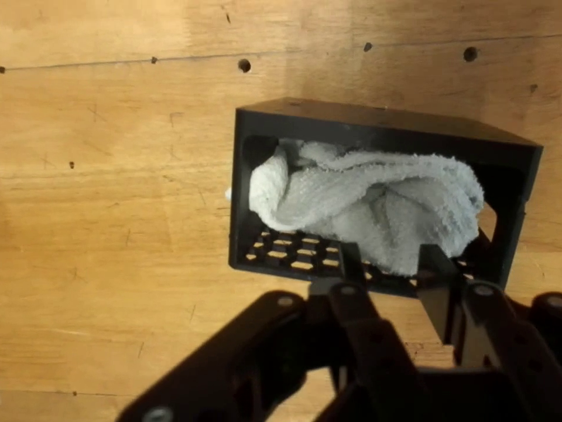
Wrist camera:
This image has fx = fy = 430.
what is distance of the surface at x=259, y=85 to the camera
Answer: 32.1 cm
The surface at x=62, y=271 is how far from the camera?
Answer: 40.5 cm
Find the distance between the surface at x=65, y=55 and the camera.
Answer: 34.5 cm
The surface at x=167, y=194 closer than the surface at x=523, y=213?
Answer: No
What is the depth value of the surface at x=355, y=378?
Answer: 8.8 cm
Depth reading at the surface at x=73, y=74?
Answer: 34.8 cm
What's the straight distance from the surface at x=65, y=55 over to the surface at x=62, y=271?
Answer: 18.7 cm
